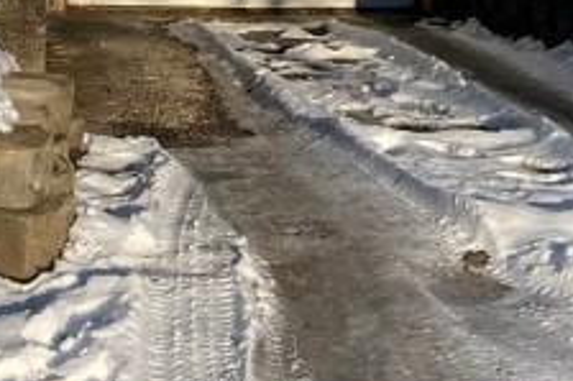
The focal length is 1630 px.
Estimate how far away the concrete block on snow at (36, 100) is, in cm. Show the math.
Opposite edges: (3, 88), (73, 88)
Physical size ≈ 24.1 cm
Size in pixels = 73 - 3 = 70 px
Depth = focal length × physical size / size in pixels = 1630 × 24.1 / 70 = 561.2 cm
